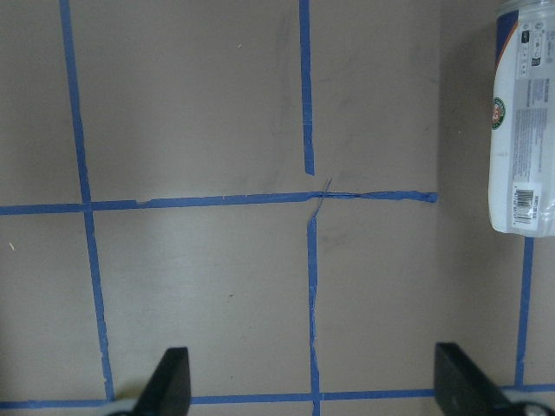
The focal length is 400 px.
What's the range from the camera to the point at (277, 360), in cm? Reply in plain English. 46 cm from the camera.
I want to know how far the point at (244, 190) is from the camera. (in cm) Reply in plain English. 43 cm from the camera.
What's the camera depth reading for the point at (72, 122), in cm? Reply in plain English. Somewhere near 42 cm.
If I'm looking through this camera, how far away is the point at (458, 38), in cm? Reply in plain English. That's 40 cm.
Guess how far the point at (184, 144) is from the lens. (in cm) Reply in plain English. That's 42 cm.
Is the point at (532, 374) nearer than 20 cm to the camera or not? no
